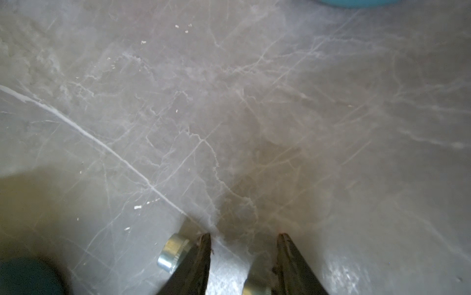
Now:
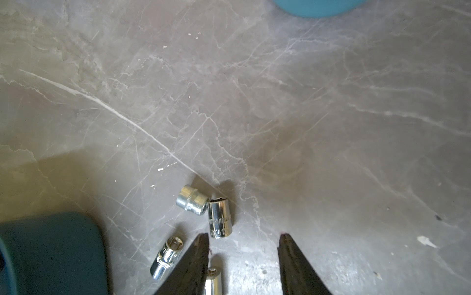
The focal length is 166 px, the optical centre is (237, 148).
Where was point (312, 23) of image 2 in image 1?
[348, 15]
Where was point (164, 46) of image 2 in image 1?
[143, 42]
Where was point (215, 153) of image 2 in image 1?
[211, 189]
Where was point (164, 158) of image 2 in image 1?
[143, 193]
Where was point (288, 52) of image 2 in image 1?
[314, 54]
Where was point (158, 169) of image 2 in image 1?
[135, 207]
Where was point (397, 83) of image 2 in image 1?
[470, 104]
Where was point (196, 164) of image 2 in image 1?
[186, 203]
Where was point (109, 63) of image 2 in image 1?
[69, 61]
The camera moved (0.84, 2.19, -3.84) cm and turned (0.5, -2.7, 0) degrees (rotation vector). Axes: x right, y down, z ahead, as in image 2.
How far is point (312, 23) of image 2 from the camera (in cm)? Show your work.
Match in image 1: (348, 15)
Lens distortion: small, but non-square pixels can throw off triangulation
Depth by eye ≈ 13.1 cm
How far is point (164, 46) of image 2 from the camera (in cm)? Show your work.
Match in image 1: (143, 42)
Lens distortion: small, but non-square pixels can throw off triangulation
Depth by eye ≈ 16.9 cm
